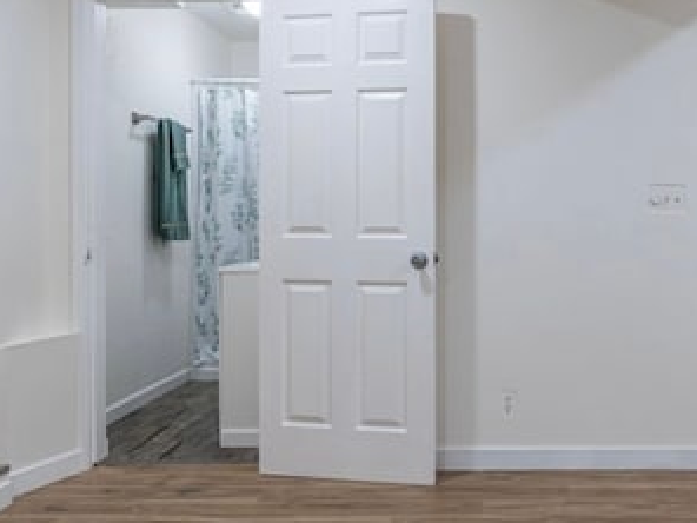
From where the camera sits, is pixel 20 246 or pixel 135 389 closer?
pixel 20 246

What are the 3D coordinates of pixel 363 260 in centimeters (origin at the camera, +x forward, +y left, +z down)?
(331, -8, -1)

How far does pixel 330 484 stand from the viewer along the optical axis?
10.9ft

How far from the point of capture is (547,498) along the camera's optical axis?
3001 mm

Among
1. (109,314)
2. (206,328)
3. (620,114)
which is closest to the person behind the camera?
(620,114)

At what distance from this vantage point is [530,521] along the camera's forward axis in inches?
109

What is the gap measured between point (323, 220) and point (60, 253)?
1.20 metres

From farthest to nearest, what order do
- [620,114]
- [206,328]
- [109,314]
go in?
1. [206,328]
2. [109,314]
3. [620,114]

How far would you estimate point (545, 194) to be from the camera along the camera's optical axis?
10.8 ft

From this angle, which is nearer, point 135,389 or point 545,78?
point 545,78

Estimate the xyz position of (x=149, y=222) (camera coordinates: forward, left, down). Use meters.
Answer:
(5.04, 1.19, -0.25)

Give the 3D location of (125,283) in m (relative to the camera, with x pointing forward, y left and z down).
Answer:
(4.73, 1.24, 0.12)

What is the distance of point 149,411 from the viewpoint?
4775 millimetres

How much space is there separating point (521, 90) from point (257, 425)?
205 cm

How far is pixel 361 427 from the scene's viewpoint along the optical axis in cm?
333

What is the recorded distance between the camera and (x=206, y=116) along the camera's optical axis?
5.27m

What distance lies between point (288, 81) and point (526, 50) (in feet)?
3.43

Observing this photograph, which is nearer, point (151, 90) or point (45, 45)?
point (45, 45)

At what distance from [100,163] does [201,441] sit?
4.73 ft

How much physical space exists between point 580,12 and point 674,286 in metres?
1.28

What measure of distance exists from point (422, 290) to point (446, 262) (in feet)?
0.81

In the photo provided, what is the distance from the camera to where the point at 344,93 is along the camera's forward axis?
130 inches

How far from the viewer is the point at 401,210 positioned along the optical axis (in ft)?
10.6
